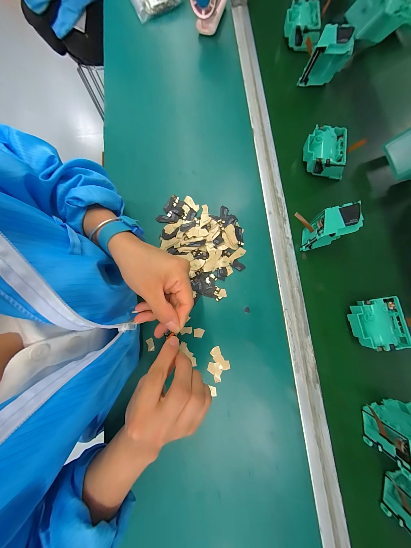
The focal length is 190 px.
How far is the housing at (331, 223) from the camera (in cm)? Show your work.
Opposite edges: (301, 239), (361, 210)
True span ≈ 10.8 cm
Span in pixels = √((361 - 301)² + (239 - 210)²) = 67 px
Distance from the camera = focal length × true span / span in pixels = 190 × 10.8 / 67 = 30.6 cm
